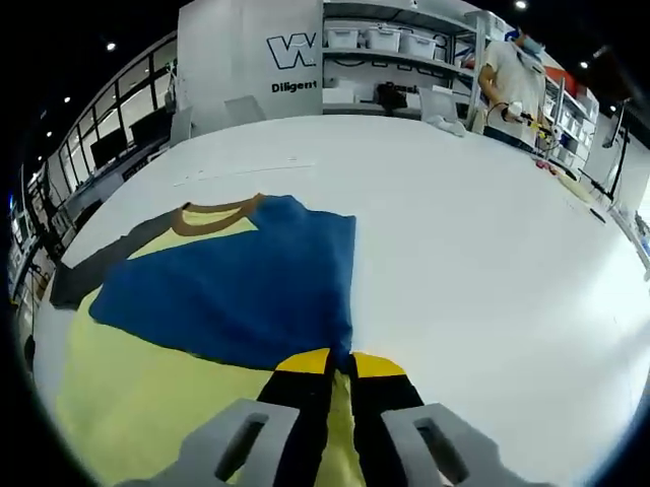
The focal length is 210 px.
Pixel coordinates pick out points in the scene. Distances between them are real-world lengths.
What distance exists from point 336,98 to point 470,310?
1.942 m

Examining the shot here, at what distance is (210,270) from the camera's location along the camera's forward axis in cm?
16.3

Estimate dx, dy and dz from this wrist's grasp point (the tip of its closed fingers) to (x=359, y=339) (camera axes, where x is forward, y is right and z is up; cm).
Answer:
(0.1, 0.3, 0.1)

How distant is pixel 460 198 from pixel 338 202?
0.175 metres

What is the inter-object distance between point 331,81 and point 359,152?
6.168 ft

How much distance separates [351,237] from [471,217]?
16.1 centimetres

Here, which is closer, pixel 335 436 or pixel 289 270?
pixel 335 436

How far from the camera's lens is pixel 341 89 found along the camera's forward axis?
4.730 feet

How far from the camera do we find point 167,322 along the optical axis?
126 mm

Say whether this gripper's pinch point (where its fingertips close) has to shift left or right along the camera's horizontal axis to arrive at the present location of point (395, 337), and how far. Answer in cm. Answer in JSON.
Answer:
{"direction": "right", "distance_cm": 2.7}

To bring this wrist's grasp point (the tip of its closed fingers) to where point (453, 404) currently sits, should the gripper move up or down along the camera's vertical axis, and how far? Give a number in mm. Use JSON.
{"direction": "down", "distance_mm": 36}

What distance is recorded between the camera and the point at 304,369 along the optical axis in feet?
0.272

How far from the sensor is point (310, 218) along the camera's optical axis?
0.683ft

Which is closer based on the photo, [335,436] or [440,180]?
[335,436]

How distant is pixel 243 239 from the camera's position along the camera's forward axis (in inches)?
7.47

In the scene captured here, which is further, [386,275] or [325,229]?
[325,229]

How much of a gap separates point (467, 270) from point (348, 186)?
180 millimetres

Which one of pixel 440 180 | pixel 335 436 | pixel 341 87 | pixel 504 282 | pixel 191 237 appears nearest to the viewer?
pixel 335 436

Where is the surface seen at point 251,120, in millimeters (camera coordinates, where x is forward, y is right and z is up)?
(1482, -742, 1167)

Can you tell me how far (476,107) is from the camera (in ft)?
4.615

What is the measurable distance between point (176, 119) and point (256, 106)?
0.832m

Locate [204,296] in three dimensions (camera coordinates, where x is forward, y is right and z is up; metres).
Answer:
(0.143, -0.104, -0.033)

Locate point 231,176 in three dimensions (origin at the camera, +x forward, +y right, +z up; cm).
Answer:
(32.0, -18.3, 13.6)

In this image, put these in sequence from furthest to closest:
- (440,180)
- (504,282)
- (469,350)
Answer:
1. (440,180)
2. (504,282)
3. (469,350)

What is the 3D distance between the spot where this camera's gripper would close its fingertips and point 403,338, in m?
0.032

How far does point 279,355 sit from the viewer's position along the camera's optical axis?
0.118 meters

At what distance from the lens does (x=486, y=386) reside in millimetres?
95
